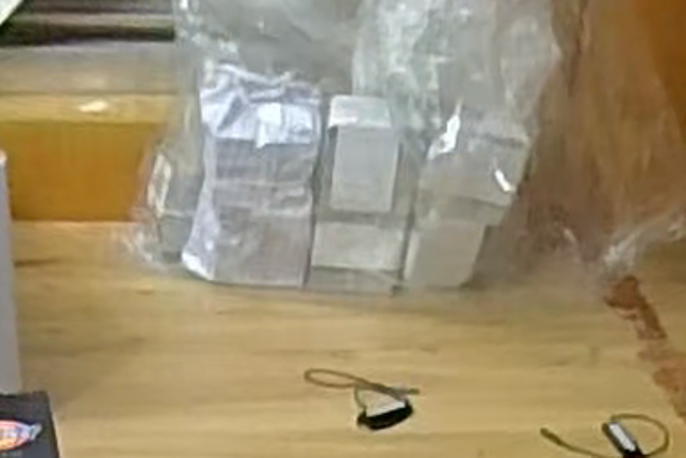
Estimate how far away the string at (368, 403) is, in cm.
64.9
